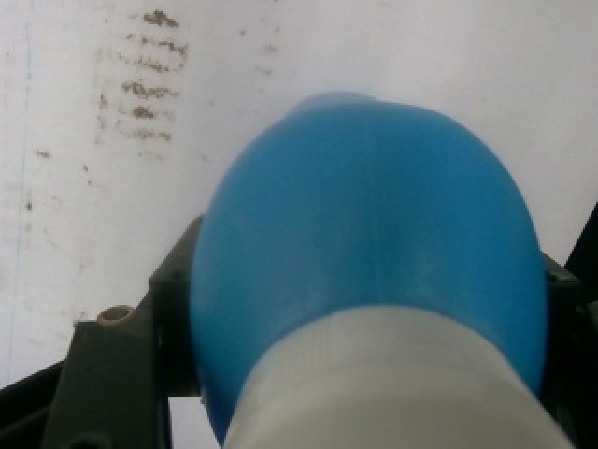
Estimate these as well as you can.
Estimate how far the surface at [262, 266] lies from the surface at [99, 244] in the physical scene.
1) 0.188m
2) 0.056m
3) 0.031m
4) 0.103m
1) 0.188m
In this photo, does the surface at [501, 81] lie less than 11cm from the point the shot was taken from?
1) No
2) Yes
1) No
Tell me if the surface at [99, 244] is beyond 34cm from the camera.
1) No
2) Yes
1) No
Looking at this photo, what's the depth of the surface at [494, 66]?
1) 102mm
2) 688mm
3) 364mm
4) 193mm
4) 193mm
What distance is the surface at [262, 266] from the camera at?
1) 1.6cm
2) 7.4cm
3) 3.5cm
2) 7.4cm
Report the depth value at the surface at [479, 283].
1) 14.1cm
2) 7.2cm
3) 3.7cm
2) 7.2cm
